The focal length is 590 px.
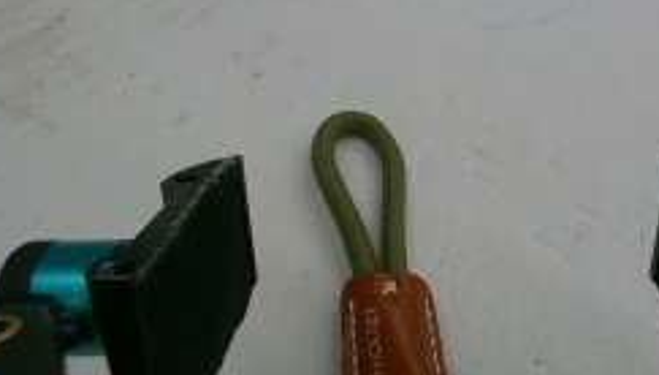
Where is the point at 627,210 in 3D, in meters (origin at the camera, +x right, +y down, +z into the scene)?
(0.091, 0.007, 0.170)

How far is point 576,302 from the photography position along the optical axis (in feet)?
0.49

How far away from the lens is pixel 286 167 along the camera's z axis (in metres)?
0.19

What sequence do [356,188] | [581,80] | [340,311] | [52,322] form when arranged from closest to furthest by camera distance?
[52,322] < [340,311] < [356,188] < [581,80]

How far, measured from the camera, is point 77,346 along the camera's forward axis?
8.1 centimetres

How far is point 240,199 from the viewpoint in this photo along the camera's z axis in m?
0.11

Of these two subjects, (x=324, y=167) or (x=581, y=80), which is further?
(x=581, y=80)

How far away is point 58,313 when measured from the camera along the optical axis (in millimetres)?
81

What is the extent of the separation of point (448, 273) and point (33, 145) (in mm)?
136

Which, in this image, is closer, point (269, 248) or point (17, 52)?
point (269, 248)

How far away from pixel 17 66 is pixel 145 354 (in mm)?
186

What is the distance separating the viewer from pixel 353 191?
180mm

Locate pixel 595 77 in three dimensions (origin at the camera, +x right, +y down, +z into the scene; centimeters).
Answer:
(9.9, -4.1, 21.2)

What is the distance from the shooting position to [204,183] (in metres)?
0.10

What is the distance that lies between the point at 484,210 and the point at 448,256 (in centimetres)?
2.1

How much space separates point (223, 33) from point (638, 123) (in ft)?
0.51

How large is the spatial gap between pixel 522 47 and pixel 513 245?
0.10m

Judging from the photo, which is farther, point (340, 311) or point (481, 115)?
point (481, 115)

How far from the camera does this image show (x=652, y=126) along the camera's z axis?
0.635ft

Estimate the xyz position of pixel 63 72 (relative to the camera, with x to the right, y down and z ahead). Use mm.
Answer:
(-92, -40, 223)

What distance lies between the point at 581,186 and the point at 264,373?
11.1cm

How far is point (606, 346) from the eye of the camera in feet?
0.46

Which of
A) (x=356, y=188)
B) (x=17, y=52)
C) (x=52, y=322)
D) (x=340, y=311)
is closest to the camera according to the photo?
(x=52, y=322)
